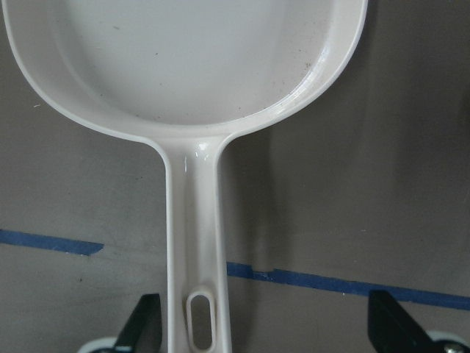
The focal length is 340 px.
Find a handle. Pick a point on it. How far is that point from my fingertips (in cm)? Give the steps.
Where the fingertips would meet: pixel (261, 299), depth ≈ 16.0 cm
Handle: pixel (196, 264), depth ≈ 17.9 cm
Forward = object depth − fingertip depth = 17.9 − 16.0 = 1.9 cm
Right of the fingertips ≈ -3.3 cm
Down from the fingertips ≈ -1.2 cm
Straight-line distance = √(forward² + right² + down²) = √(1.9² + (-3.3)² + (-1.2)²) = 4.0 cm
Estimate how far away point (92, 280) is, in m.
0.254
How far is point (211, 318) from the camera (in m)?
0.176
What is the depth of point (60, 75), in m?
0.231
